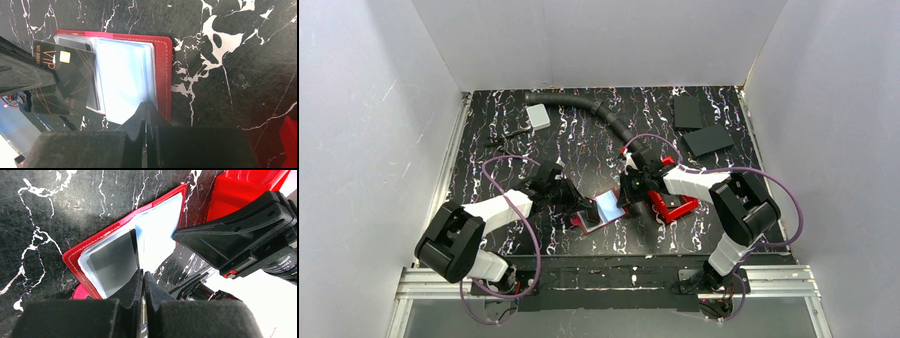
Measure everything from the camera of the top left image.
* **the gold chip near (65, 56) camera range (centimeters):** 14.6
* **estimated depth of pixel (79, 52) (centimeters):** 14.9
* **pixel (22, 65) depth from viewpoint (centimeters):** 13.2
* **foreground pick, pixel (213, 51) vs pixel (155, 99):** pixel (213, 51)
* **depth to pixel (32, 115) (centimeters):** 36.6
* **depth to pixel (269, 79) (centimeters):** 9.8
